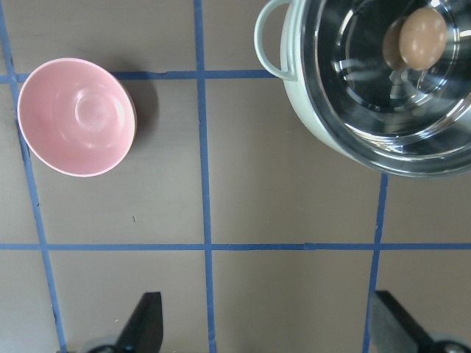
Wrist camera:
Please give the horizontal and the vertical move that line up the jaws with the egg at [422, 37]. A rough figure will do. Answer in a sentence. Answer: Shift 7in to the right and 7in up.
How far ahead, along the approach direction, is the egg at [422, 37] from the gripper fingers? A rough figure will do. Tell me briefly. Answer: 7in from the fingertips.
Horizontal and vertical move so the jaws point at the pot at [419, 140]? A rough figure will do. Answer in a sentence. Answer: Shift it 7in to the right and 3in up.
